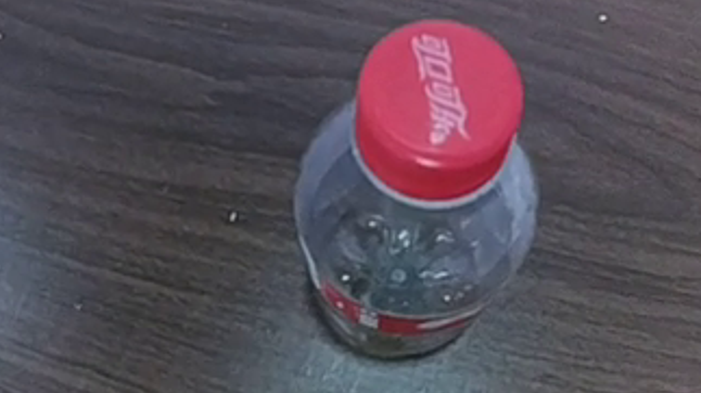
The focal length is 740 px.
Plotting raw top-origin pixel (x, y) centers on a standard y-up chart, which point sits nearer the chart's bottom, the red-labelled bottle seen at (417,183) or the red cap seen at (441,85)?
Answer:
The red cap.
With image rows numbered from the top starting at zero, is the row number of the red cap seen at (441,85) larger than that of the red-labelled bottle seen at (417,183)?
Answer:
No.
